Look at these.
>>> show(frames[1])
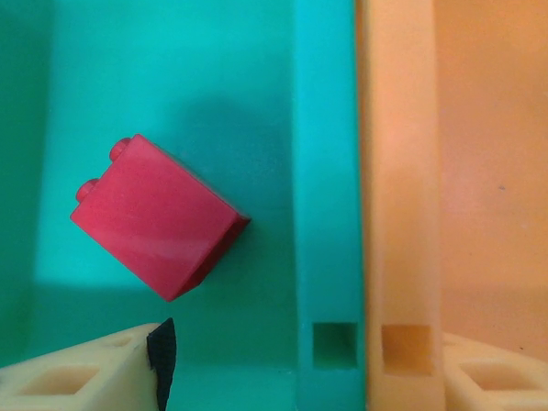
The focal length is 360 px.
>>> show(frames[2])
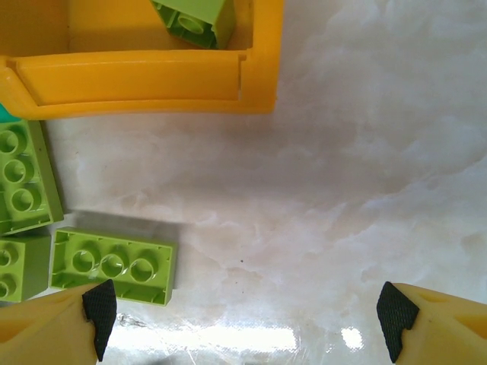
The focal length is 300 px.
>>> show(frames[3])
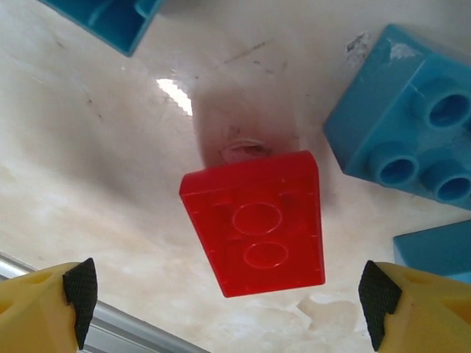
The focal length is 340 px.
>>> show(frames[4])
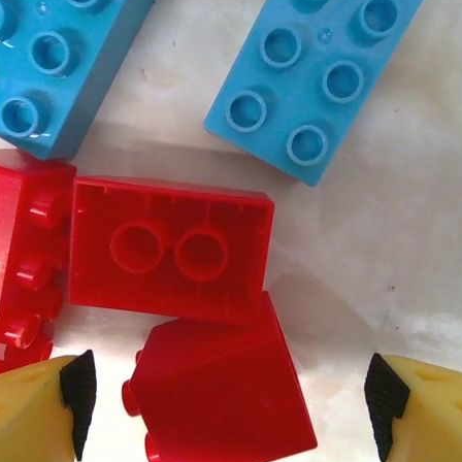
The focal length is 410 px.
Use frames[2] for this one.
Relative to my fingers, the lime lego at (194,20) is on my left.
